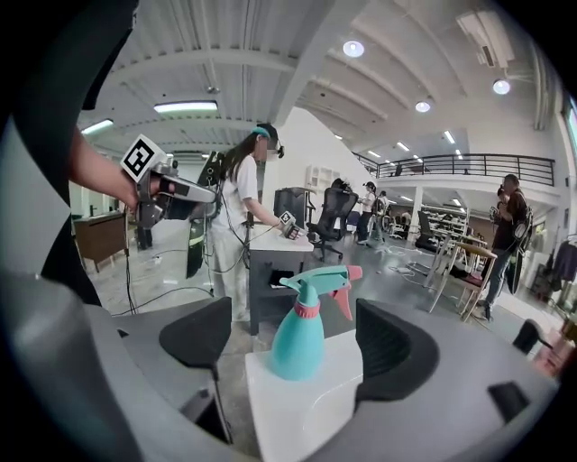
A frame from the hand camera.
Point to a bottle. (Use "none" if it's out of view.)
(x=300, y=329)

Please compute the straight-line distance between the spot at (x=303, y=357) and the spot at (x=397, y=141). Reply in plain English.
28.7 ft or so.

